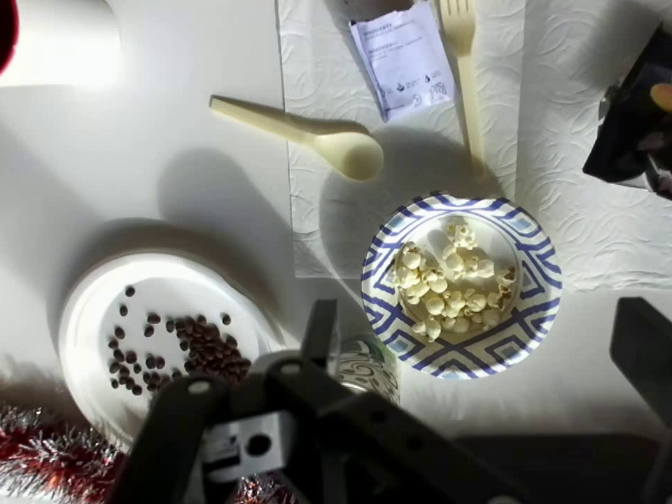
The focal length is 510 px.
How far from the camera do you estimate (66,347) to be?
498 mm

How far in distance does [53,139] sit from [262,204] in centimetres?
19.2

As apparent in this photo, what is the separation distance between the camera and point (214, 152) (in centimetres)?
43.6

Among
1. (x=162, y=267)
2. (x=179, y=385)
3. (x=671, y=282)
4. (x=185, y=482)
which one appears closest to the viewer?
(x=185, y=482)

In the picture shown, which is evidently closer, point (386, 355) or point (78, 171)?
point (386, 355)

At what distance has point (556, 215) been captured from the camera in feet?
1.234

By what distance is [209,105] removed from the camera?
425 millimetres

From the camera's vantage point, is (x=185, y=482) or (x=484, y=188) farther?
(x=484, y=188)

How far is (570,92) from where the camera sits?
1.157 feet

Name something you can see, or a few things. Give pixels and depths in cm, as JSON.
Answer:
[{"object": "popcorn", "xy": [456, 304], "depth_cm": 40.1}, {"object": "pale yellow fork", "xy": [465, 78], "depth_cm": 36.6}]

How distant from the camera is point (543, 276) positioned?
36.6cm

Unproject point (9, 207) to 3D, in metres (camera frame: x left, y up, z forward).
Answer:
(0.296, 0.041, 0.499)

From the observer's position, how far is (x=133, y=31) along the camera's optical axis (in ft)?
1.391

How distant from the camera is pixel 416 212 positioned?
1.231 ft

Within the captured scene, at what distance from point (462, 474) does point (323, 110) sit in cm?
36.0

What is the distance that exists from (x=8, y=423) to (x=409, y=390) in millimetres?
400

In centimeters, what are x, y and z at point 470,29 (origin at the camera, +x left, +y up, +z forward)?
(-9.5, 15.8, 35.8)

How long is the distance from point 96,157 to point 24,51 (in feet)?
0.449
